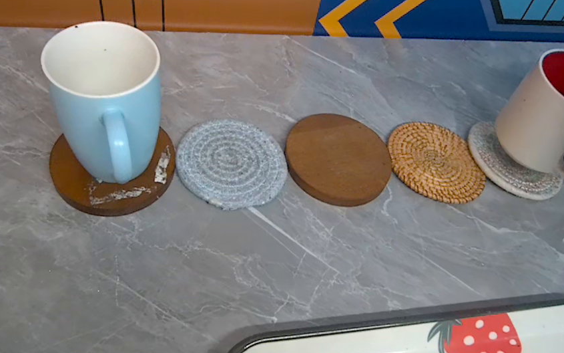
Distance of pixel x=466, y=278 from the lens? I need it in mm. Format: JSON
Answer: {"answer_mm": 406}
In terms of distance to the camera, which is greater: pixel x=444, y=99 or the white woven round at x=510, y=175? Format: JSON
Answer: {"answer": "pixel x=444, y=99"}
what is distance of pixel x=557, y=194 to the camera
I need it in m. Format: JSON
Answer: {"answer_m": 0.492}
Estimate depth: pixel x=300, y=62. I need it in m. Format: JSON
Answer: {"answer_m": 0.559}
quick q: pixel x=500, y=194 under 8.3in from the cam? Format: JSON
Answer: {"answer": false}
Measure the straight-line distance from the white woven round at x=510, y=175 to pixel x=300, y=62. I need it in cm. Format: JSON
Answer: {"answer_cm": 26.7}
